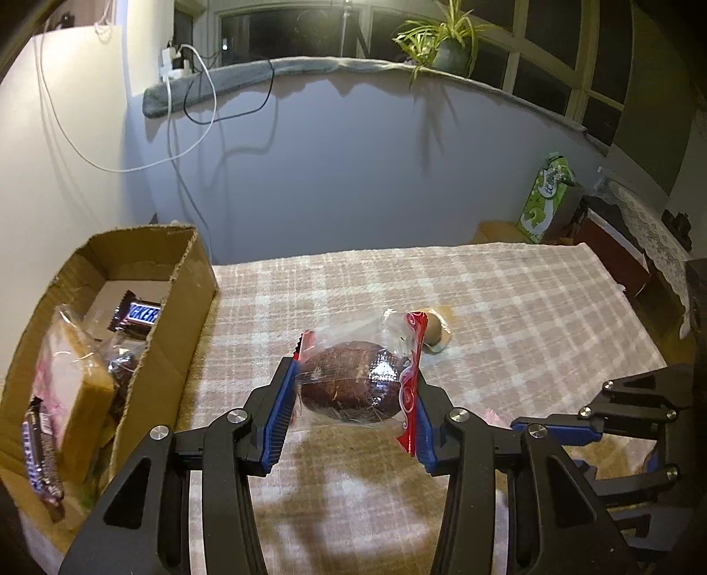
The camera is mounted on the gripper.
What's the distance to the wrapped brown cake at (354, 381) from the camera position in millimeters?
Answer:
85 mm.
Tell me the distance from the viewpoint to the surface at (469, 339). Measure in millimeters.
Answer:
210 mm.
Would the checked tablecloth at (508, 310) be farther from the viewpoint than the cardboard box at (185, 301)? Yes or no?
Answer:
Yes.
